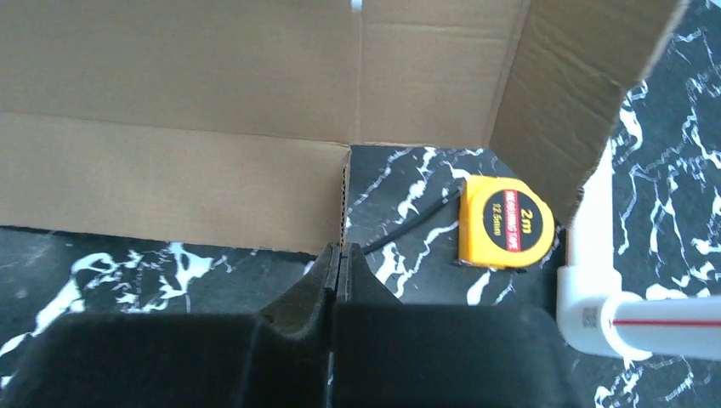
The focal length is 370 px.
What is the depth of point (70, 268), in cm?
20.5
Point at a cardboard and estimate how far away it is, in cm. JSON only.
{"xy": [178, 119], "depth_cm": 19.0}
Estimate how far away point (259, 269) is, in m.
0.219
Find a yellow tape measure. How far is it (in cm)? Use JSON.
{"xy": [507, 225], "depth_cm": 22.5}
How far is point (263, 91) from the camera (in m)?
0.172
